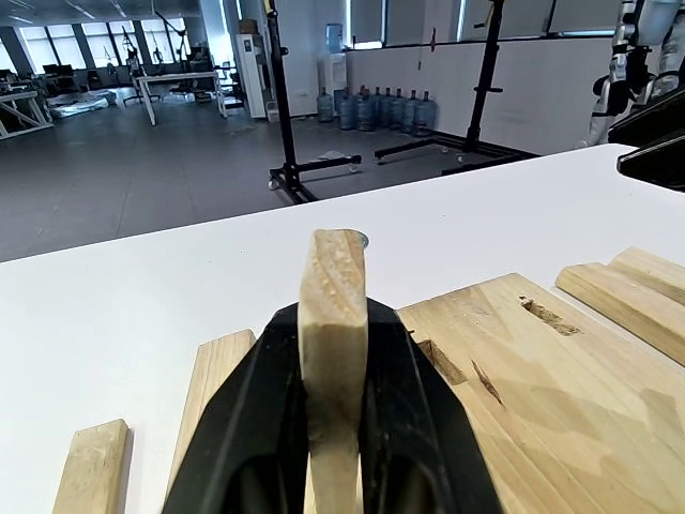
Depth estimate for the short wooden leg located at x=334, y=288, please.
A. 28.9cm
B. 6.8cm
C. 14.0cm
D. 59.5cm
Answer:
B. 6.8cm
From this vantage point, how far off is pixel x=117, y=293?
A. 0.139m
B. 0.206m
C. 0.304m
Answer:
C. 0.304m
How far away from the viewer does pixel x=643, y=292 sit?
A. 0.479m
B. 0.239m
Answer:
B. 0.239m
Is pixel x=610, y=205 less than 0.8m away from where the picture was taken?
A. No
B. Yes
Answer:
B. Yes
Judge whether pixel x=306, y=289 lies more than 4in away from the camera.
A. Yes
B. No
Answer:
B. No
